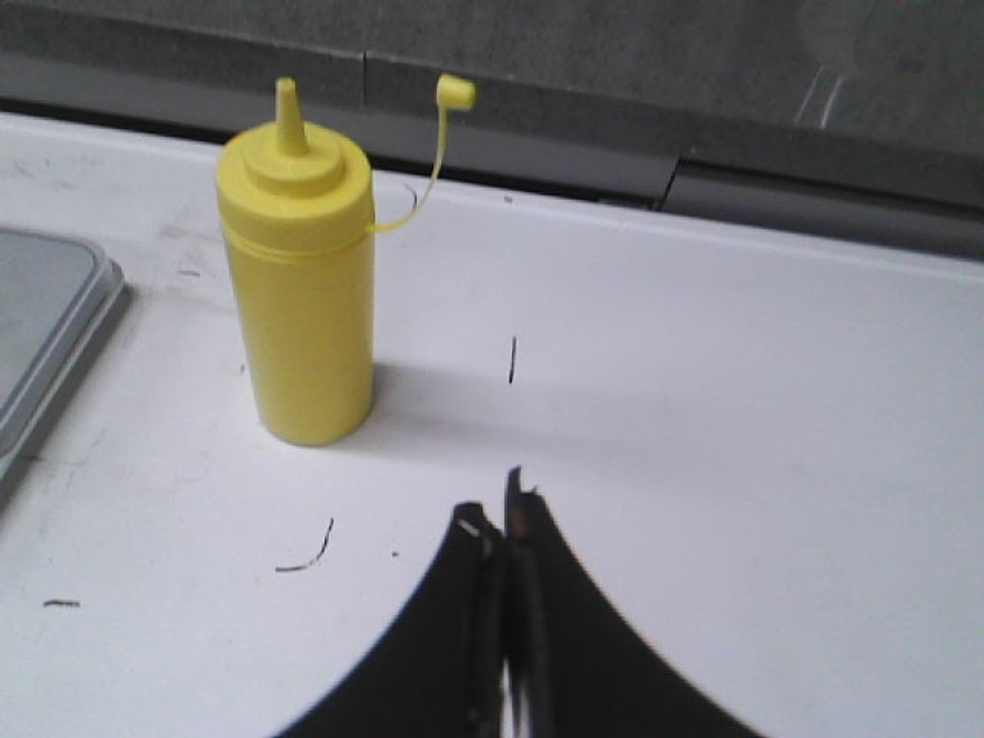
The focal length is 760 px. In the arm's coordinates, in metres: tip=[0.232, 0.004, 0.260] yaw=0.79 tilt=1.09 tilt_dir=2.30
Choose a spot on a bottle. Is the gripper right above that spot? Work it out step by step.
Bottle: pixel (292, 180)
Where the gripper would land: below the picture
Gap right in the picture ≈ -0.068 m
Gap up in the picture ≈ 0.183 m
Picture right, in the arm's axes = (cos(yaw), sin(yaw)) = (cos(0.79), sin(0.79)) = (0.704, 0.710)
Picture up, in the arm's axes = (-sin(yaw), cos(yaw)) = (-0.710, 0.704)
Move = gap right · picture right + gap up · picture up = -0.068 · (0.704, 0.710) + 0.183 · (-0.710, 0.704) = (-0.178, 0.081) m
Goal = tip + move = (0.232, 0.004) + (-0.178, 0.081) = (0.054, 0.085) m
Length of the move = √((-0.178)² + 0.081²) = 0.196 m
Lined up (within 0.02 m)? 0.196 ≥ 0.02, so no
